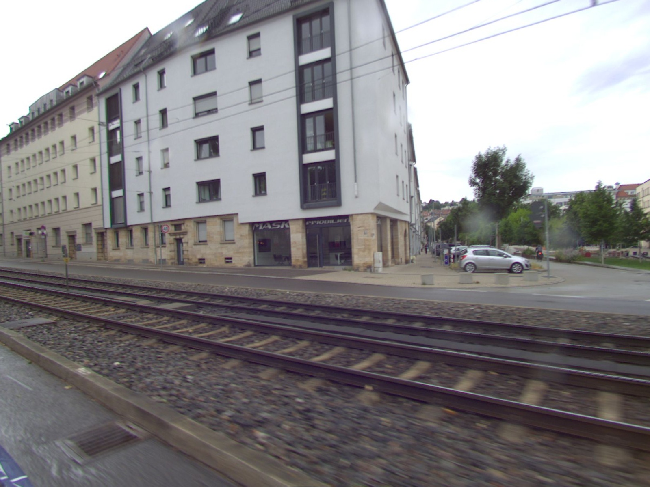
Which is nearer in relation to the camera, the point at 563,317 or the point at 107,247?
the point at 563,317

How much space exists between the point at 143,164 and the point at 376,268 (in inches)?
870

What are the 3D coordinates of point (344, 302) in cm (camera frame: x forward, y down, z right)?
(1130, 160, 52)

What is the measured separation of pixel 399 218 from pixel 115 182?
25932 millimetres

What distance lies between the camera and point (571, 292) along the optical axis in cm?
1439

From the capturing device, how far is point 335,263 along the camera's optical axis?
3043 centimetres

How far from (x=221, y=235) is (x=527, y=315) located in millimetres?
23372

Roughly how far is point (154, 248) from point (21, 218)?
31681 mm

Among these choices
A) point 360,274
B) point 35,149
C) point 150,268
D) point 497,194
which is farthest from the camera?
point 35,149

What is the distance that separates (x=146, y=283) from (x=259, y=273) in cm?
709

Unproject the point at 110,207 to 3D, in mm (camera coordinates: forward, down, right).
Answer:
(36647, -3229, -19866)

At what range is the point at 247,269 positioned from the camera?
26.9 m

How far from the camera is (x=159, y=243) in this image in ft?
108

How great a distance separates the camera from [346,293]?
45.9 feet

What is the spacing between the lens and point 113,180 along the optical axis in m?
36.8

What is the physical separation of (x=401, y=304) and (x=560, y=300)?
4.77 metres

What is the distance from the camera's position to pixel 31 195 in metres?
48.8

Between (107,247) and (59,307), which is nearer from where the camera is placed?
(59,307)

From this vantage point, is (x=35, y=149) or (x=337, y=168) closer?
(x=337, y=168)

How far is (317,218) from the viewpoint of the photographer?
25.9 metres

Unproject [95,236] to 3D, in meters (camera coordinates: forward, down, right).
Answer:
(39.21, -0.69, -22.74)

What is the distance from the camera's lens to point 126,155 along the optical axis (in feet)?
115

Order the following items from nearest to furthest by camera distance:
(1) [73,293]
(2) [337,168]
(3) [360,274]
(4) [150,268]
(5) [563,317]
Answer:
1. (5) [563,317]
2. (1) [73,293]
3. (3) [360,274]
4. (2) [337,168]
5. (4) [150,268]
